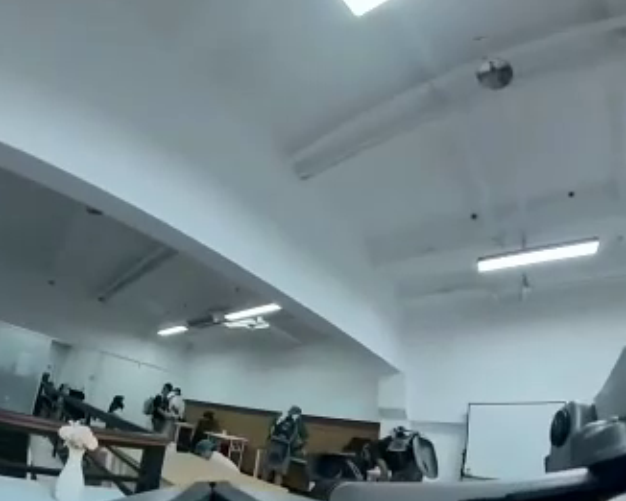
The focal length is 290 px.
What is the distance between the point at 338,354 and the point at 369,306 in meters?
1.77

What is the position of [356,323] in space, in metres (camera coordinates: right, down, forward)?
(0.475, 0.744, 3.116)

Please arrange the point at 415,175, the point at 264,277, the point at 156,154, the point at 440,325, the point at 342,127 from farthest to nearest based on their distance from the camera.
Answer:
the point at 440,325, the point at 415,175, the point at 342,127, the point at 264,277, the point at 156,154

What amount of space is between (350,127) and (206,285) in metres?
3.59

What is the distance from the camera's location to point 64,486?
0.49 metres

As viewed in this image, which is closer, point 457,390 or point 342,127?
point 342,127

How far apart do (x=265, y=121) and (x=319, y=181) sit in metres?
0.79

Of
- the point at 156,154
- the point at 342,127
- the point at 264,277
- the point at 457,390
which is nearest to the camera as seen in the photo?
the point at 156,154

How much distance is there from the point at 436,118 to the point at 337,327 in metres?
1.92

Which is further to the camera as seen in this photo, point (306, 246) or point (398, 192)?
point (398, 192)

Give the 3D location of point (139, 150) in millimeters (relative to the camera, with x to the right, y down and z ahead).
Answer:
(-959, -652, 1548)

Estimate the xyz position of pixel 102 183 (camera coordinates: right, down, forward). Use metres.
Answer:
(-1.023, -0.416, 1.270)

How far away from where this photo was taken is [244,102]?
2.52m

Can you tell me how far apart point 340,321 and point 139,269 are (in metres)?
3.60

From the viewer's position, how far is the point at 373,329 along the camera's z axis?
3466mm

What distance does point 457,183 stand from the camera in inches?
122.23

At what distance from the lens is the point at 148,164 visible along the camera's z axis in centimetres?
157.3

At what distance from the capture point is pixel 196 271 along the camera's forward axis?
4569 millimetres

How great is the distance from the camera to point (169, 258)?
4.17 m

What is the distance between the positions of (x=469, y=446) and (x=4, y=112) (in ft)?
16.62

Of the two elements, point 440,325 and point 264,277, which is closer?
point 264,277

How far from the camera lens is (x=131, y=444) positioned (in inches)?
37.80

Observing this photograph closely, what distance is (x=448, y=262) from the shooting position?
4081 mm
